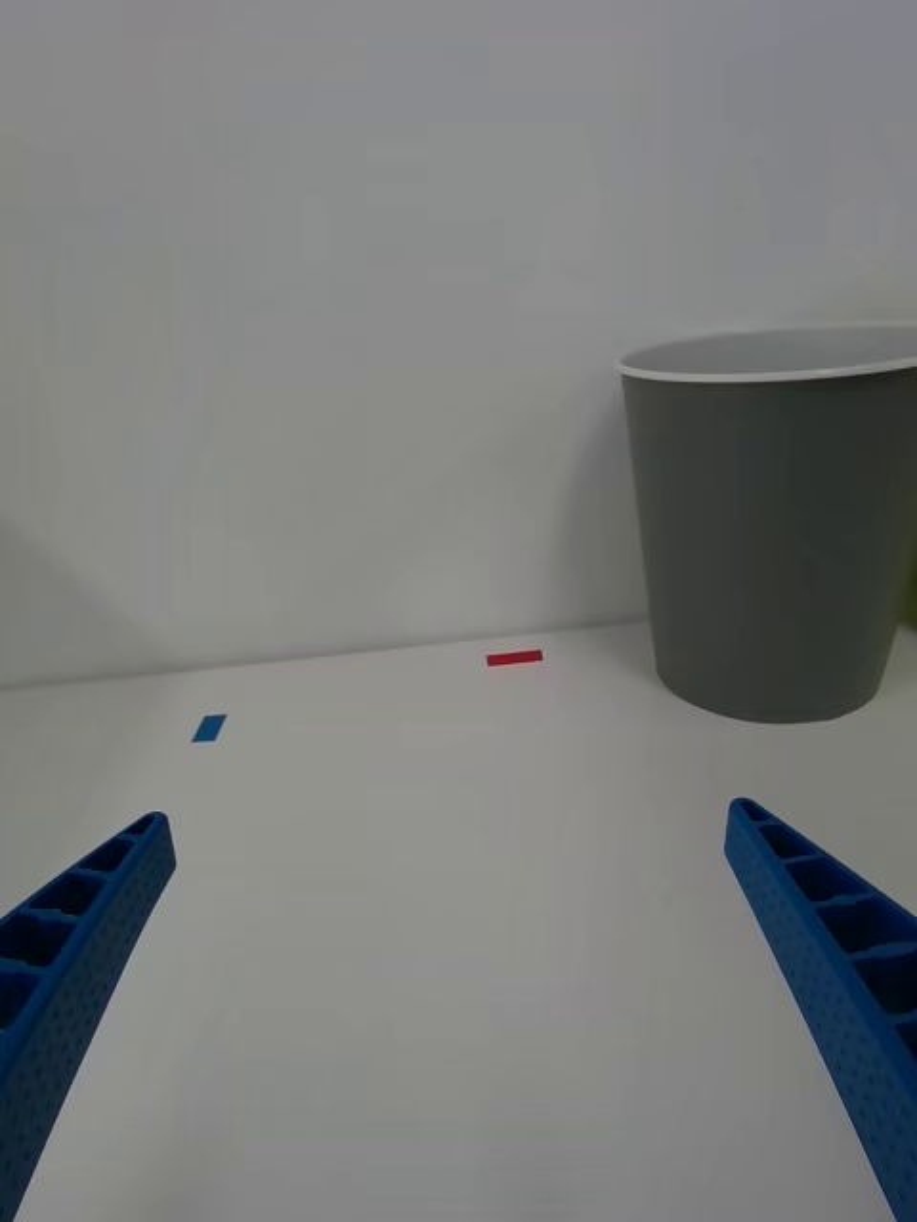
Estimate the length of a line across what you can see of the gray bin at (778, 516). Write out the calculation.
Physical size ≈ 28.1 cm
Opposite edges: (767, 332), (784, 720)
Size in pixels = √((784 − 767)² + (720 − 332)²) = 388 px
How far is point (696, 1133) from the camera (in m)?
0.273
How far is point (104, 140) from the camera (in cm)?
49.4
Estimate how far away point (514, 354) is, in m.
0.562
